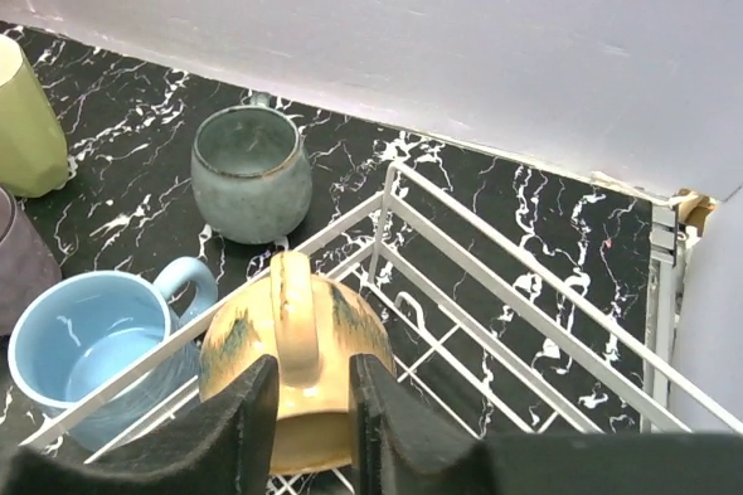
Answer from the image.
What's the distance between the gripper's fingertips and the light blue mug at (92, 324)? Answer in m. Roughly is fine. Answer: About 0.25 m.
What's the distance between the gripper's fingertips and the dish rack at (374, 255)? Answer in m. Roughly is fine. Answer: About 0.23 m.
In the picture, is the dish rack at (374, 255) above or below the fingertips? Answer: Above.
